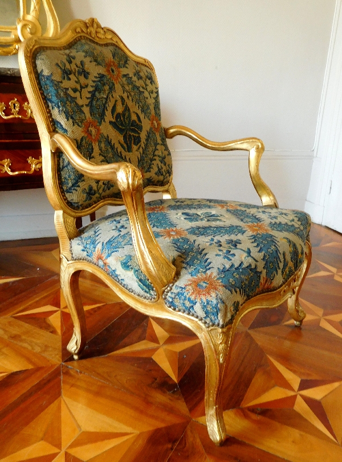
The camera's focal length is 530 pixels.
**Estimate the distance from the camera to the scrolled chair foot seen at (74, 346).**
approx. 1.79 m

**How far away does the chair backrest seen at (94, 110) sit from the point where this was shot?**
approx. 1.68 m

**The surface at (102, 355) or the gilt armchair seen at (162, 232), farther from camera?**
the surface at (102, 355)

